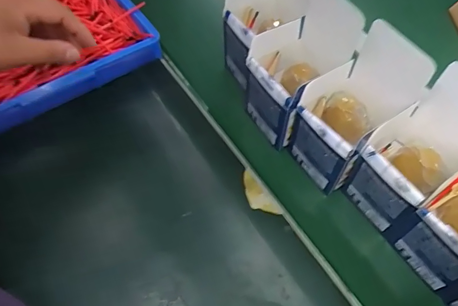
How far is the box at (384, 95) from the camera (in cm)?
43.0
